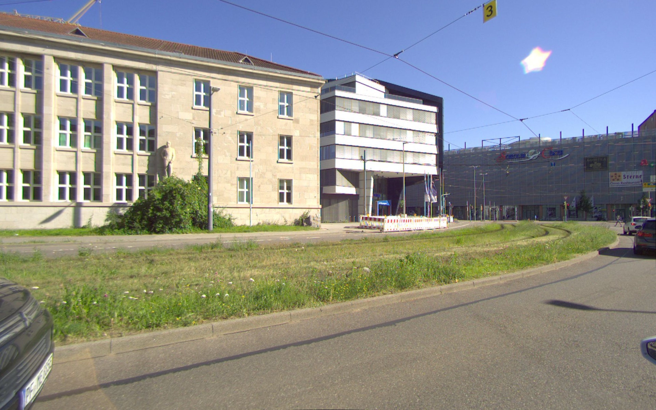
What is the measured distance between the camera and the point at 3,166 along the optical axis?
2132 cm

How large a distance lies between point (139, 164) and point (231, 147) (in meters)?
6.56

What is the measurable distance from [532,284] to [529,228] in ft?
62.7

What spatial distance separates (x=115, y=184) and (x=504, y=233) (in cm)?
2537

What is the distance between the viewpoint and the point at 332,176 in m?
52.8

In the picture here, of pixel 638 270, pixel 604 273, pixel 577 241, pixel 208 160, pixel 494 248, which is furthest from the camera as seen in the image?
pixel 208 160

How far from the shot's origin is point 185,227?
20584mm

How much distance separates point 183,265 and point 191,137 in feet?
63.6

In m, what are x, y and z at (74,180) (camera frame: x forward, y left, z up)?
(27.30, 20.78, 2.11)

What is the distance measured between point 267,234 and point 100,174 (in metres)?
12.8

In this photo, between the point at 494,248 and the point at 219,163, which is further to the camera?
the point at 219,163

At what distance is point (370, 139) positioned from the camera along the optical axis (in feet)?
182

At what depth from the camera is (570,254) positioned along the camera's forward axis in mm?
10720

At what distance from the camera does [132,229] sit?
1923 centimetres

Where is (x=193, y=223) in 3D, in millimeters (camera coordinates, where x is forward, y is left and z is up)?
(21181, 8644, -991)

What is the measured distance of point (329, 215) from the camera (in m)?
55.1

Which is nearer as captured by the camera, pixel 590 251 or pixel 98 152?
pixel 590 251

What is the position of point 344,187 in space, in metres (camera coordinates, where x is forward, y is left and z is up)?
(54.28, -2.25, 3.09)

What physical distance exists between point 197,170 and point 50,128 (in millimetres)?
9961

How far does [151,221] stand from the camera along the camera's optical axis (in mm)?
20161

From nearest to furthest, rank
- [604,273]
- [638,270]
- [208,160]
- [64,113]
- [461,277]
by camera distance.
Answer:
[461,277]
[604,273]
[638,270]
[208,160]
[64,113]

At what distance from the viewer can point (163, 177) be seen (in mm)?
19681

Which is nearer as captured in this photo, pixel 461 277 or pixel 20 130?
pixel 461 277
